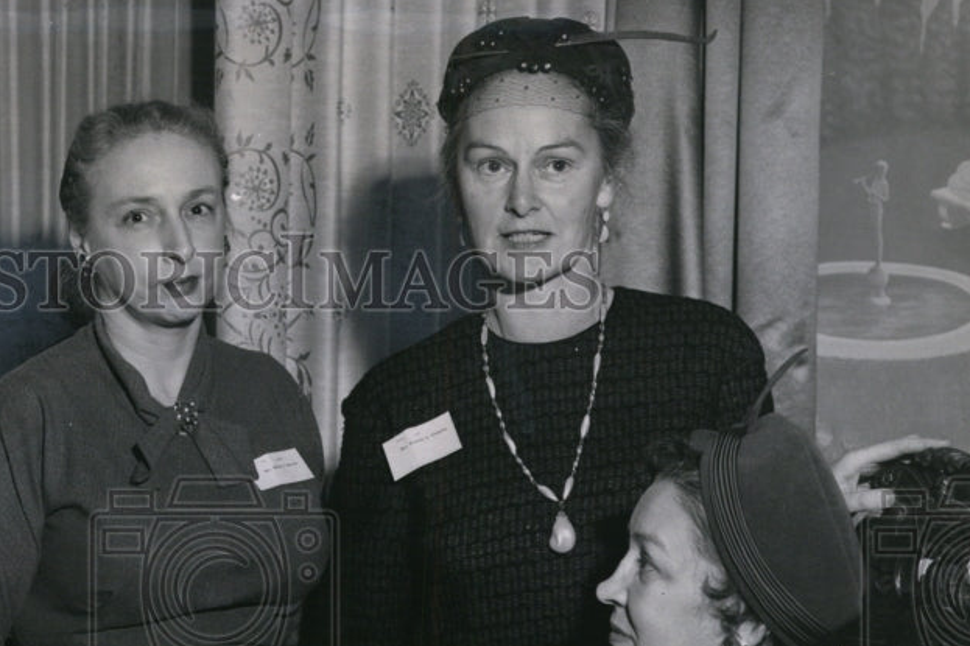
Pixel x=260, y=579 is at a depth of 2.26 m.
In this image, the depth of the pearl pendant necklace seen at x=562, y=520 is roughly 2.13 m.
Of the small dark hat with brim seen at x=782, y=530 and pixel x=270, y=385, the one sitting further away is pixel x=270, y=385.
